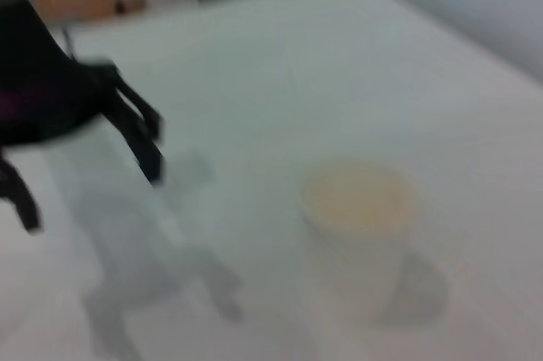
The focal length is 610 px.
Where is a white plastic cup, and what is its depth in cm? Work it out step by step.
Pixel: (357, 204)
Opposite edges: (358, 160), (358, 321)
Apparent size = 321 - 160 = 161 px
Physical size ~ 11.0 cm
Distance from the camera = focal length * physical size / apparent size = 610 * 11.0 / 161 = 41.7 cm
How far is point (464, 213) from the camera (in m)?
0.51
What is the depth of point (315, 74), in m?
0.72
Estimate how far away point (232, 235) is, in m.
0.50
